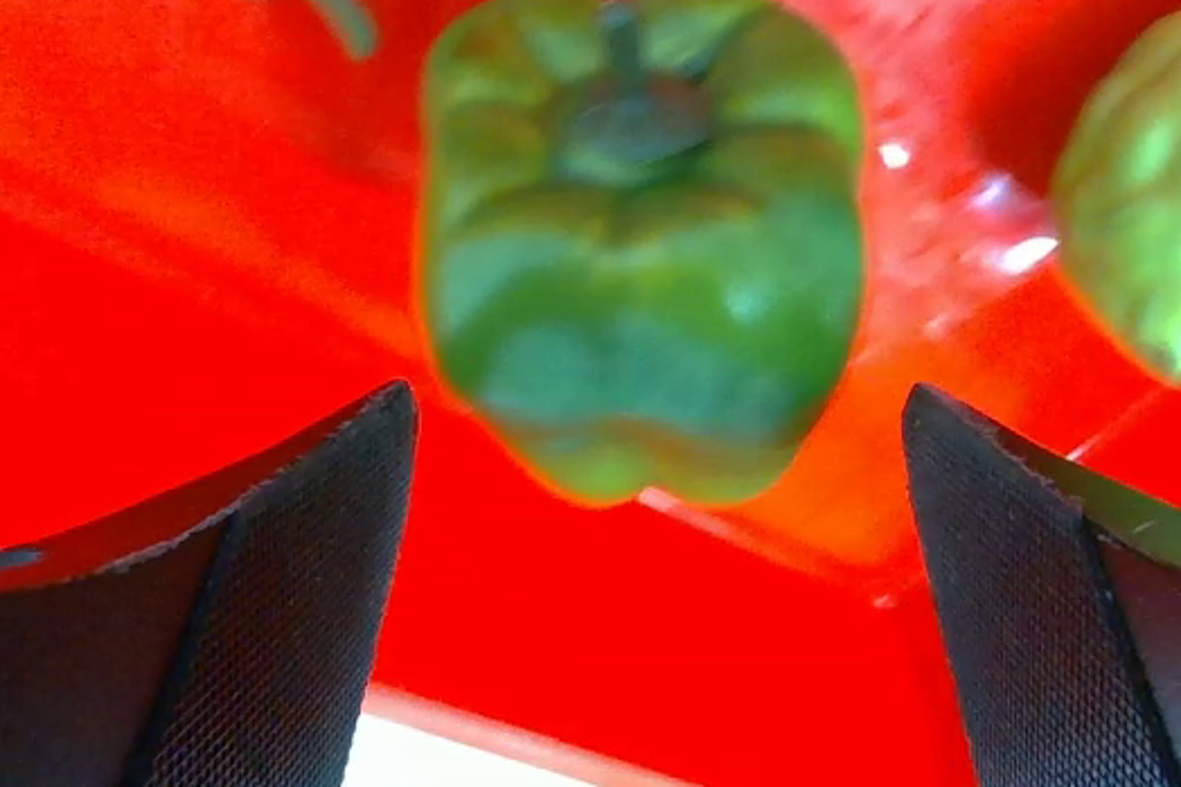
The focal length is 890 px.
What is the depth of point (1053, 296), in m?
0.21
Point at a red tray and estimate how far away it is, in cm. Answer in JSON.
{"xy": [129, 294], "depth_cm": 18.5}
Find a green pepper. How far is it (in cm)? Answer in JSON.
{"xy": [638, 226], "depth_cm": 12.4}
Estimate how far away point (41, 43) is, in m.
0.16
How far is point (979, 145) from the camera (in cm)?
18.5
